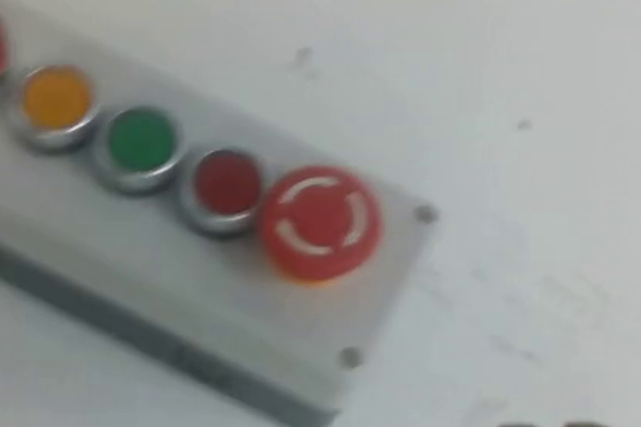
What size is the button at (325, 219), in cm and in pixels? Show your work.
True span ≈ 4.1 cm
Edges: (263, 244), (376, 199)
Span in pixels = √((376 - 263)² + (244 - 199)²) = 122 px
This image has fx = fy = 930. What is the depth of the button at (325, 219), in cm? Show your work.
Depth = focal length × true span / span in pixels = 930 × 4.1 / 122 = 31.3 cm
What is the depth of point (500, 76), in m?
0.415
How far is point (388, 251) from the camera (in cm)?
31.4
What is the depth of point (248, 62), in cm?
41.6
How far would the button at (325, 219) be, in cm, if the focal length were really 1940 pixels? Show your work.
Depth = focal length × true span / span in pixels = 1940 × 4.1 / 122 = 65.2 cm
